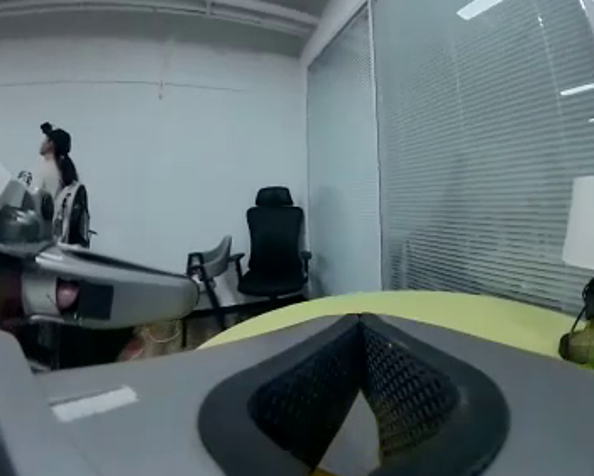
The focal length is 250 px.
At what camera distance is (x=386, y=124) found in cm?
118.1

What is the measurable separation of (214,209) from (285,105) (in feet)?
3.900

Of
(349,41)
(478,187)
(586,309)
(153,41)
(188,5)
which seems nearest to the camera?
(586,309)

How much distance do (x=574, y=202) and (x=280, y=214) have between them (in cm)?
213.8

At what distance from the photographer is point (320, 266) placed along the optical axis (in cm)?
220.7

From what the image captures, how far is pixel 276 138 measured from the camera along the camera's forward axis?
2.348 m

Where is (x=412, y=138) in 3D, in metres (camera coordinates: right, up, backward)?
(0.521, 0.453, -1.027)

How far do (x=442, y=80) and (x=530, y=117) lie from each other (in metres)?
0.433

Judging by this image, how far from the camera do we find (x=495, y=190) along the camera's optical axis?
0.683m

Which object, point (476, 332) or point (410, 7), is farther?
point (410, 7)

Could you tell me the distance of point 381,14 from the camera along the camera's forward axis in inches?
42.13

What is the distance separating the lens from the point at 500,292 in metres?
0.711

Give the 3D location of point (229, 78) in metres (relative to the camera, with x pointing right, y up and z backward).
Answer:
(-0.711, 1.456, -2.161)

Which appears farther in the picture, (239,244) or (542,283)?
(239,244)

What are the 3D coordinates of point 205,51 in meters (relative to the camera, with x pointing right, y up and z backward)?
(-0.973, 1.702, -2.064)

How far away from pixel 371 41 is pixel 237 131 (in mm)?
1466

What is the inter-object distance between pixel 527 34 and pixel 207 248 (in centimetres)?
255.7

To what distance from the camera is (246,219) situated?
240.4 cm

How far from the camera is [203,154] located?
2.228m

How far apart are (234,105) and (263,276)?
155.7 cm

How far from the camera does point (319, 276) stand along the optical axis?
226.7cm

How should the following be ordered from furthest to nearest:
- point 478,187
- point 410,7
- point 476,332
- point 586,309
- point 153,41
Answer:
1. point 153,41
2. point 410,7
3. point 478,187
4. point 476,332
5. point 586,309
